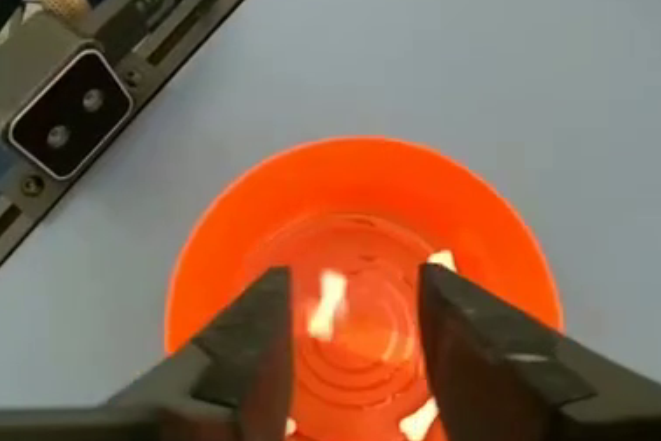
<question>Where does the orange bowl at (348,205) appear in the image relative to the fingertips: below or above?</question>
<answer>Above.</answer>
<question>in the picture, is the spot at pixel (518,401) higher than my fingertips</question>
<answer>Nope.</answer>
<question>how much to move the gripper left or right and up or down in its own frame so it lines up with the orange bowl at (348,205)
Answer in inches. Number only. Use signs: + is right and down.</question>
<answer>(0.3, 0.8)</answer>
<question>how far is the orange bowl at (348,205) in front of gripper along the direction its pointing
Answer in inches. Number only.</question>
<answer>4.2</answer>
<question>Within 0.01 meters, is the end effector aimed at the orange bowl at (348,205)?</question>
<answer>Nope.</answer>
